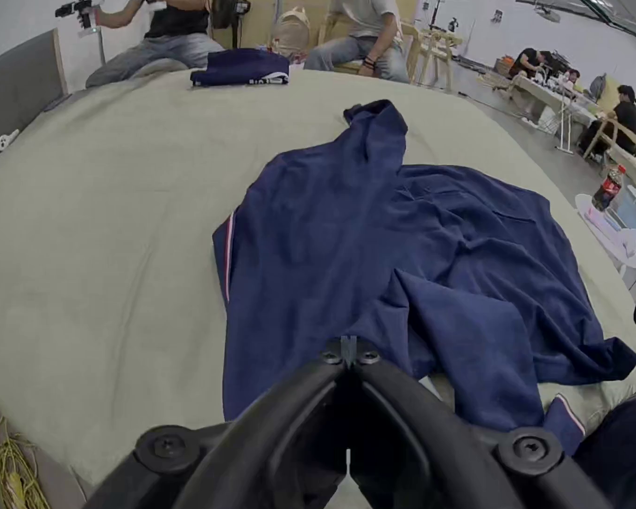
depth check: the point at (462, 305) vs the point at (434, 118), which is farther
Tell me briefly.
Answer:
the point at (434, 118)
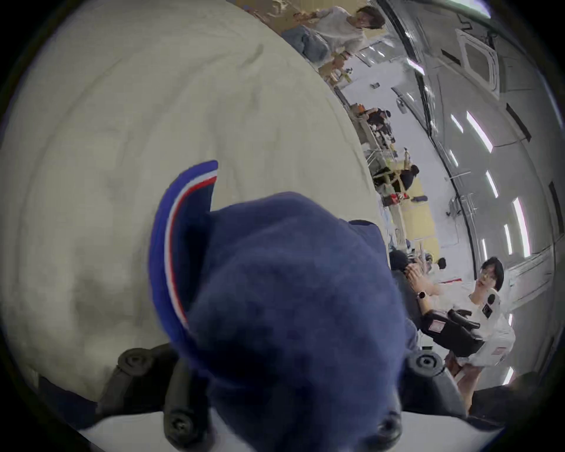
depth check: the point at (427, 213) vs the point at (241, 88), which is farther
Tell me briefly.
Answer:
the point at (427, 213)
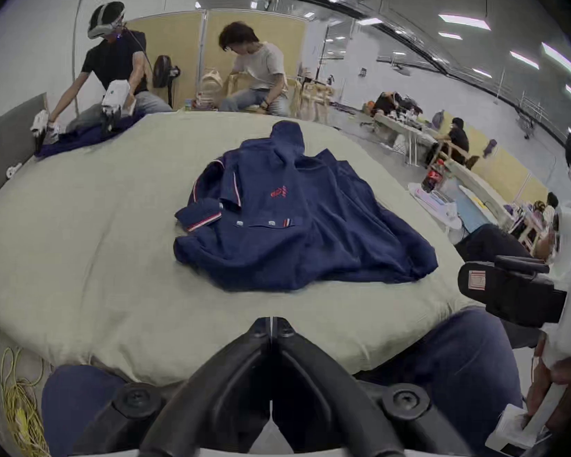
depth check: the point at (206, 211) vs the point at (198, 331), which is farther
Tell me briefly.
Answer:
the point at (206, 211)
